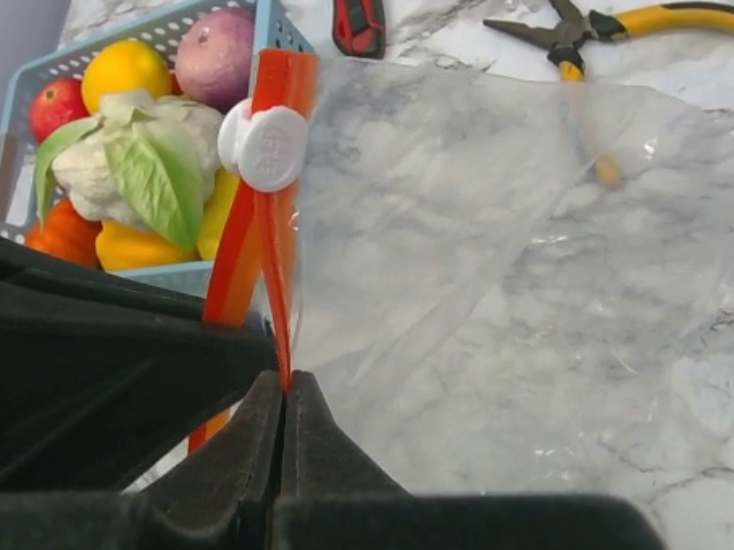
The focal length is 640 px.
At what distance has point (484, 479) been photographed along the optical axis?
36.7 centimetres

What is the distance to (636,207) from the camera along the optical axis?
368 millimetres

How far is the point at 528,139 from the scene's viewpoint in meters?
0.407

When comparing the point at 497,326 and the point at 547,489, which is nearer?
the point at 547,489

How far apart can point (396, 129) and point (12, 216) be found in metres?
0.373

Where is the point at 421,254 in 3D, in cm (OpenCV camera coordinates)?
(3.5, -1.3, 42.1)

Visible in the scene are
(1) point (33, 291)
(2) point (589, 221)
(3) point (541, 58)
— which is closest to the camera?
(1) point (33, 291)

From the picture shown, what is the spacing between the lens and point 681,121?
368mm

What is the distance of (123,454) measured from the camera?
156 millimetres

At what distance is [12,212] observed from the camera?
57.1 centimetres

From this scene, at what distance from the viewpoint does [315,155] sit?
0.482m

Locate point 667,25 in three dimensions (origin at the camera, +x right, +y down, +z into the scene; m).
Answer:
(0.169, -0.141, 0.377)

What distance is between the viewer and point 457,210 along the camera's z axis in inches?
16.42

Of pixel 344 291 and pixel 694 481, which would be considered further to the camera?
pixel 344 291

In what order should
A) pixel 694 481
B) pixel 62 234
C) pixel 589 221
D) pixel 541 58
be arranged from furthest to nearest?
pixel 62 234 > pixel 541 58 > pixel 589 221 > pixel 694 481

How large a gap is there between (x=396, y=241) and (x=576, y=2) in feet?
0.613

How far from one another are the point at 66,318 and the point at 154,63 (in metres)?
0.395

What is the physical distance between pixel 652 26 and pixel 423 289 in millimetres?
200

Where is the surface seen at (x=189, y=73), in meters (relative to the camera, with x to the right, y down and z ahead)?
(-0.123, -0.140, 0.436)

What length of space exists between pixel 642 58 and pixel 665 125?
0.045 metres

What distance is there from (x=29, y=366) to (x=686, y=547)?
31.5 centimetres

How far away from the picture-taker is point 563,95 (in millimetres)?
403

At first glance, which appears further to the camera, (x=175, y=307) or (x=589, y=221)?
(x=589, y=221)
